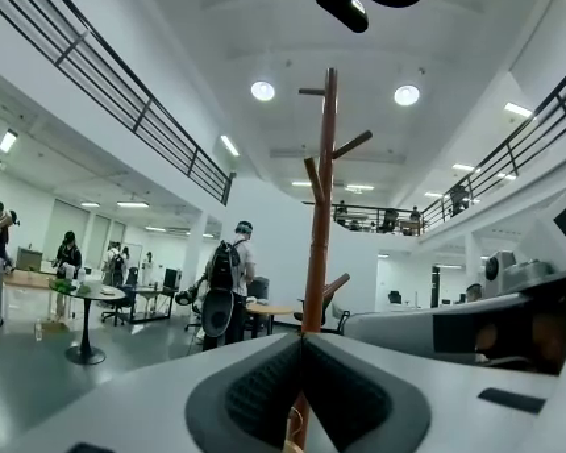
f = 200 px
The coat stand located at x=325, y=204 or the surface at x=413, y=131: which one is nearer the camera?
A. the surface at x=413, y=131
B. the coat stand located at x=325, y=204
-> B
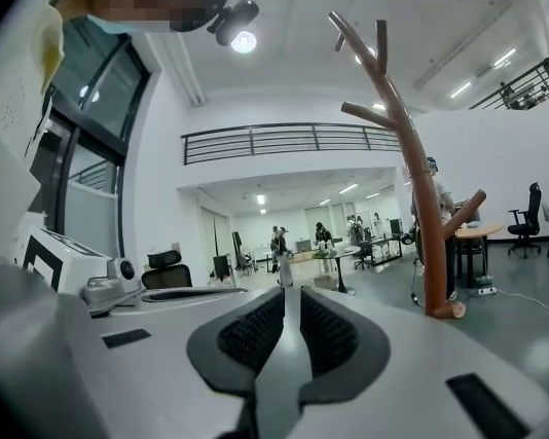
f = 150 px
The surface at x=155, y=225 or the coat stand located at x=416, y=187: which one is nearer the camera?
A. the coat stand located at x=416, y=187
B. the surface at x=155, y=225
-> A
